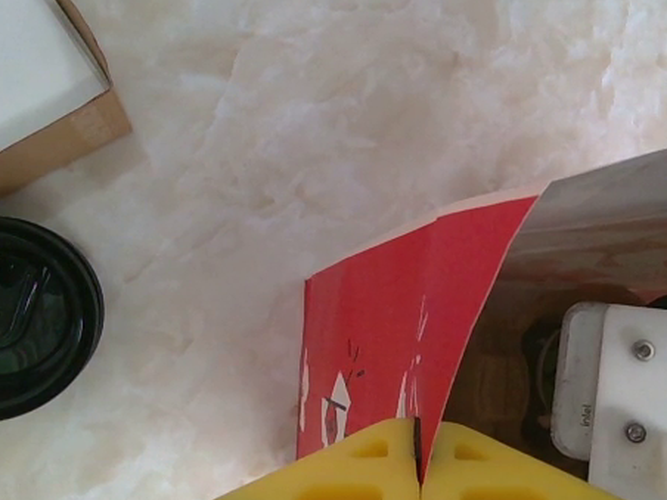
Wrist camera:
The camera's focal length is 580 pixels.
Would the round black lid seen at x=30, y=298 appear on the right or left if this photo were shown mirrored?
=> Right
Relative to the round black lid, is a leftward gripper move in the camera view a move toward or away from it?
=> Toward
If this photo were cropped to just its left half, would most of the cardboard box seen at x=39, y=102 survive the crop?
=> Yes
